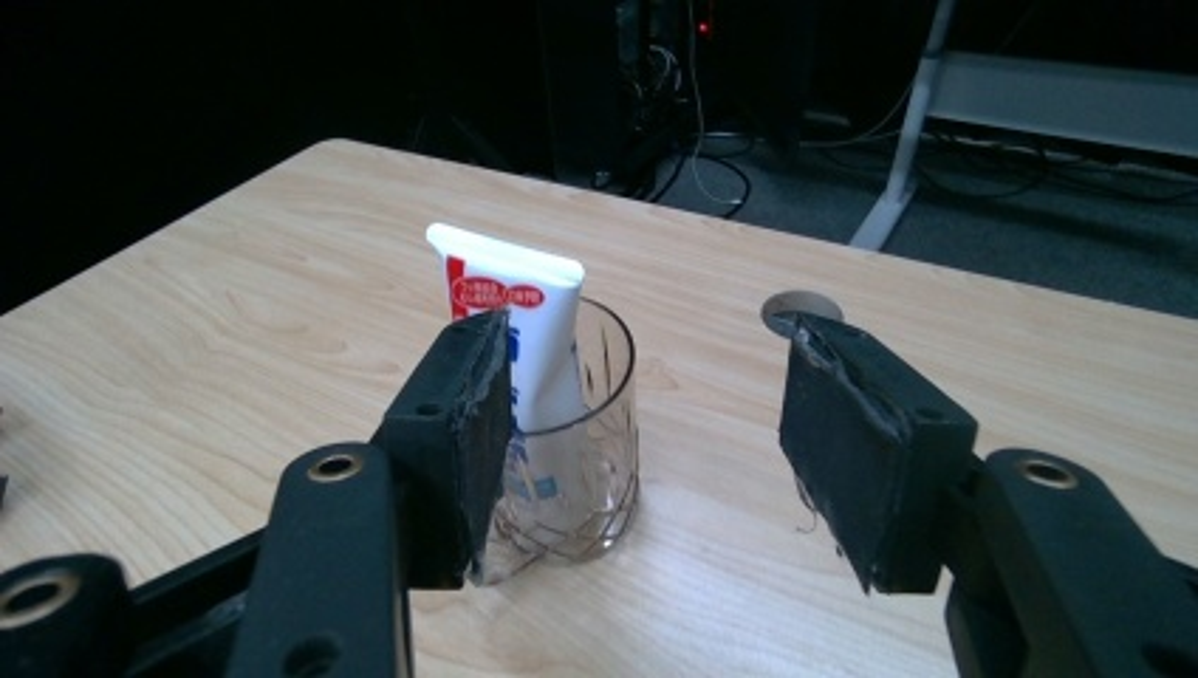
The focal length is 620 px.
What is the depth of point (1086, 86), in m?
1.232
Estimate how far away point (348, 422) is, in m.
0.356
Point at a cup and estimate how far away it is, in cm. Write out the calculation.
Position in the image: (563, 529)
Edge pixels: (554, 558), (610, 310)
Apparent size = sqrt((610 - 554)^2 + (558 - 310)^2) = 254 px
Real size: about 11.3 cm
Depth = focal length * real size / apparent size = 620 * 11.3 / 254 = 27.6 cm
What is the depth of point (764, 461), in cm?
30.9
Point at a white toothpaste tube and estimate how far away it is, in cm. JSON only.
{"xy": [518, 278], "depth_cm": 19.0}
